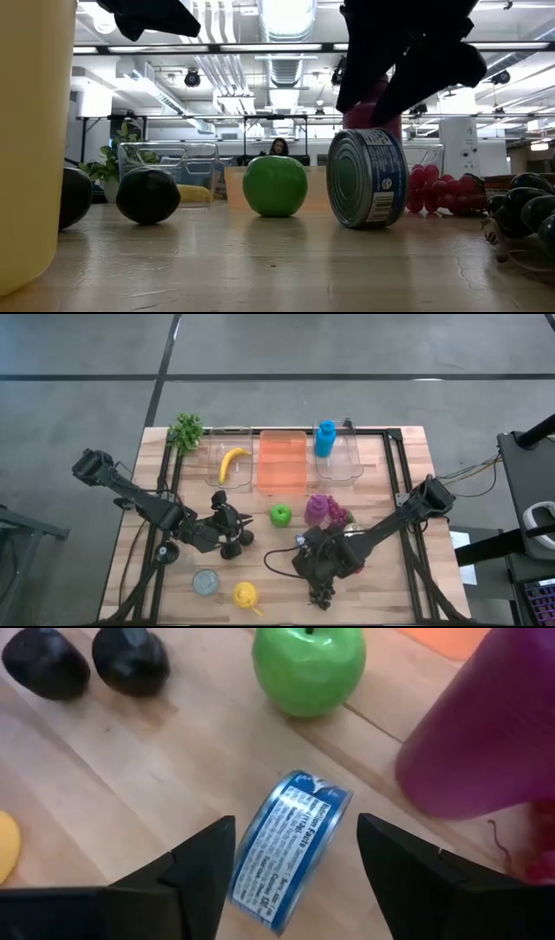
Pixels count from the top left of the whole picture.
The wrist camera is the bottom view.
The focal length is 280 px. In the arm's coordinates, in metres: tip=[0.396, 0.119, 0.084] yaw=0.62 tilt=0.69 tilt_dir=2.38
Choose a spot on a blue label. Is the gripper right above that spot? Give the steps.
Blue label: at (291, 849)
Going straight down, the gripper lands at: (305, 833)
Error right in the image: about -0.007 m
Error up in the image: about -0.006 m
Image right, in the arm's axes = (cos(yaw), sin(yaw)) = (cos(0.62), sin(0.62)) = (0.814, 0.581)
Image up, in the arm's axes = (-sin(yaw), cos(yaw)) = (-0.581, 0.814)
Move = error right * image right + error up * image up = -0.007 * (0.814, 0.581) + (-0.006) * (-0.581, 0.814) = (-0.002, -0.009) m
New position = tip + move = (0.396, 0.119) + (-0.002, -0.009) = (0.394, 0.110) m
Distance to move = sqrt((-0.002)^2 + (-0.009)^2) = 0.009 m
Lined up (within 0.02 m)? 0.009 < 0.02, so yes
